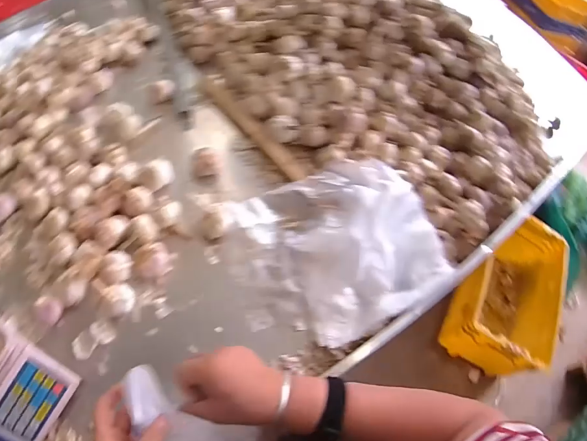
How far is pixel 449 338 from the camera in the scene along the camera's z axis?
1.30 metres

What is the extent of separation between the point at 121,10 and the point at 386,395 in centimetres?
110.4

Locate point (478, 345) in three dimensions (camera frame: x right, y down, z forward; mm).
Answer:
(641, 404, 1197)

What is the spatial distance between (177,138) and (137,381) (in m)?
0.53

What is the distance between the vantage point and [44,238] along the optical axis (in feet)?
1.83

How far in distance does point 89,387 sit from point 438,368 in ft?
3.93

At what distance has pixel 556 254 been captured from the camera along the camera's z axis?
134.9 centimetres

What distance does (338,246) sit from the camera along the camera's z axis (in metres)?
0.64

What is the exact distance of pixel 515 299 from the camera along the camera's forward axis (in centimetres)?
144.3

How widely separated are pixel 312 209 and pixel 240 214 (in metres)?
0.12

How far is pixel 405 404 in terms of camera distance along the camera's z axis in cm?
35.0

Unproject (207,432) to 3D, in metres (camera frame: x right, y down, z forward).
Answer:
(-0.085, 0.230, 0.382)

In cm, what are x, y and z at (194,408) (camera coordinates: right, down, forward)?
(-9.3, 18.8, 35.9)

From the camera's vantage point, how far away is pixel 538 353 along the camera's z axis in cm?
112.9

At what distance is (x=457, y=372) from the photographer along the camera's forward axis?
1.33 meters

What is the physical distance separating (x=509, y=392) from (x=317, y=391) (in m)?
1.36

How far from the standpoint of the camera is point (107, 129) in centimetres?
71.0
